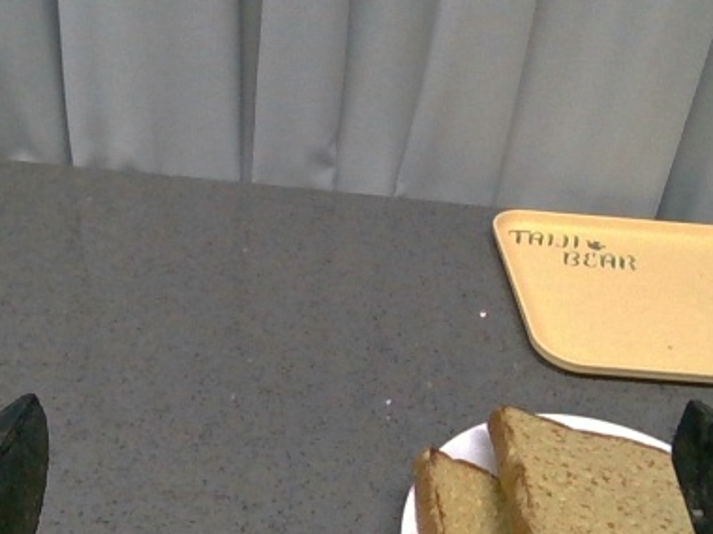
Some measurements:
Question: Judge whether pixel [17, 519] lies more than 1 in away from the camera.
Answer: Yes.

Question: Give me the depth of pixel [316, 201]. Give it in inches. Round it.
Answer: ~29 in.

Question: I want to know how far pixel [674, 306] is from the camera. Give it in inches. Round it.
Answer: ~25 in.

